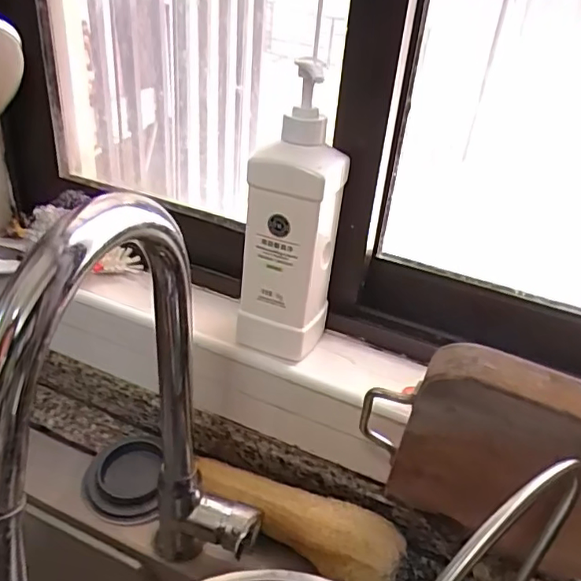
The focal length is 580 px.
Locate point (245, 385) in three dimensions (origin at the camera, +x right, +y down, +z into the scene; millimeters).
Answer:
(-49, 102, 621)

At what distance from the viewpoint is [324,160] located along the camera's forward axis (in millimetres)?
509

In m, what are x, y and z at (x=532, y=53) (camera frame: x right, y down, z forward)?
(0.247, -0.242, 0.587)

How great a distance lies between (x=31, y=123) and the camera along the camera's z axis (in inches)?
28.80

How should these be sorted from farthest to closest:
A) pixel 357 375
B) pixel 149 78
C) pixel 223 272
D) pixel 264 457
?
pixel 149 78 → pixel 223 272 → pixel 264 457 → pixel 357 375

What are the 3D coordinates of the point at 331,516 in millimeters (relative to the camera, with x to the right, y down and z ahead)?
(39, 218, 553)

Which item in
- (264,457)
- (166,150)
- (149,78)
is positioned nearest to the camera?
(264,457)

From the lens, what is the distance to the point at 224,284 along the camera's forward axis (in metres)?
0.696

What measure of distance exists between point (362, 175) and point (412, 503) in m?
0.311

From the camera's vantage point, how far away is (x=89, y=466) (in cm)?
65.5

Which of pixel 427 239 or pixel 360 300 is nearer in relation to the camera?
pixel 360 300

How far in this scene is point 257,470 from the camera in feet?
2.101

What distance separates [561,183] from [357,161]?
45.0 cm

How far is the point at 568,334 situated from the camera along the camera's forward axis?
59.0 centimetres

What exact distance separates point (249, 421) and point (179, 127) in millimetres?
1711

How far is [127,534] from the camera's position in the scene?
23.49 inches

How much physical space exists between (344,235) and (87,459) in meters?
0.392

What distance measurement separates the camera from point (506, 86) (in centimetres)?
61.4

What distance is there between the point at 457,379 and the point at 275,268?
24.2 cm

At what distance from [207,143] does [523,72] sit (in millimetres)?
1635

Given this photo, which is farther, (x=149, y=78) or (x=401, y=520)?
(x=149, y=78)

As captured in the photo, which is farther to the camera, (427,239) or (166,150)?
(166,150)

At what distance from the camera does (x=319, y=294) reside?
572mm
